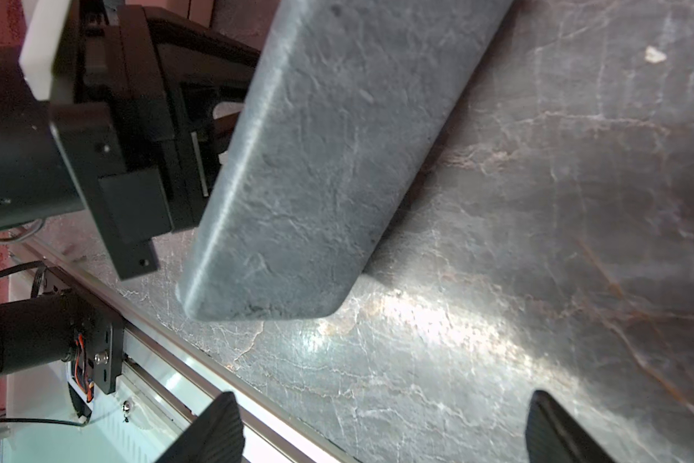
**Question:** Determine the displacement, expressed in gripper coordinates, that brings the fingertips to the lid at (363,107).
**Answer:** Left 7mm, up 59mm, forward 62mm.

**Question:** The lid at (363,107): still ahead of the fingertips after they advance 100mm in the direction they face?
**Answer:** No.

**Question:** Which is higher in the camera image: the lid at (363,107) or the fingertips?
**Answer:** The lid at (363,107).

